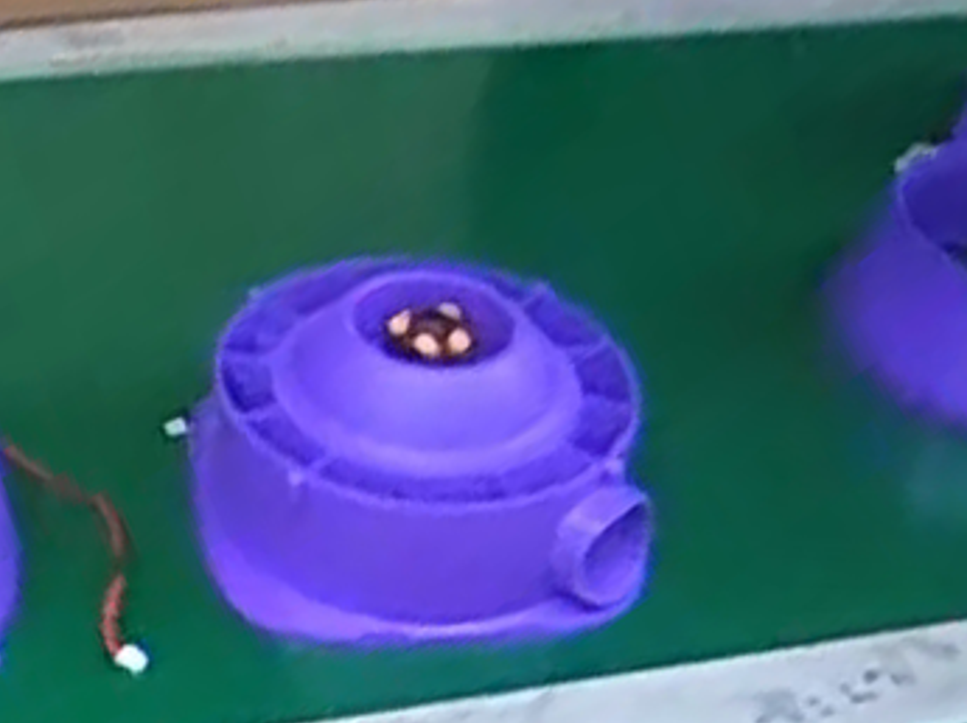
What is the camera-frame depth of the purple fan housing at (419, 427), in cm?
59.4
